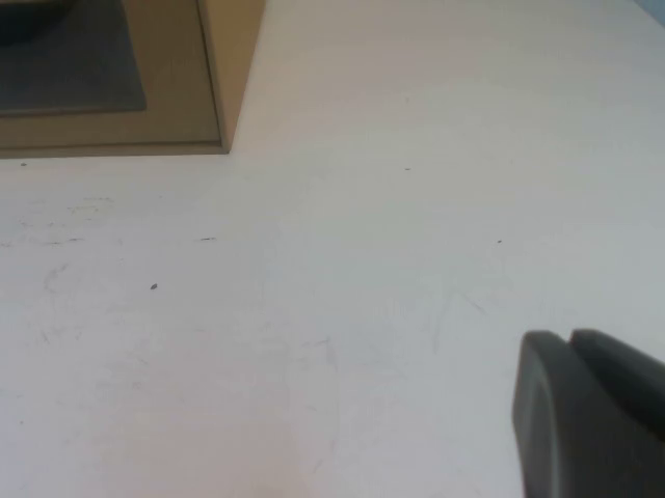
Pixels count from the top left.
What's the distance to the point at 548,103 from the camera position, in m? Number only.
0.466
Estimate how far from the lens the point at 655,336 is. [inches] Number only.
11.4
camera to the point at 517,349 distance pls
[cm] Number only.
29.0
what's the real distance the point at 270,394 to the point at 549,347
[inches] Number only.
7.5
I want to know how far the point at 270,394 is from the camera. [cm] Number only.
27.9
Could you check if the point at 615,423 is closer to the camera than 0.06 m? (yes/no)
No.
